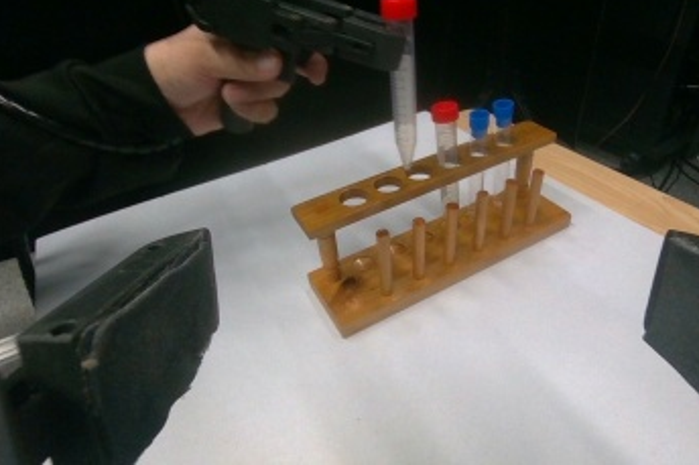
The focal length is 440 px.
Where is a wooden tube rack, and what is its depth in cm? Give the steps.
Location: (366, 285)
Edges: (309, 274), (540, 189)
Apparent span = sqrt((540 - 309)**2 + (274 - 189)**2) = 246 px
True span ~ 21.0 cm
Distance from the camera = focal length * true span / apparent span = 440 * 21.0 / 246 = 37.6 cm
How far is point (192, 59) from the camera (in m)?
0.29
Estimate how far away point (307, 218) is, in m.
0.31
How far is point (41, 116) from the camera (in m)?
0.29
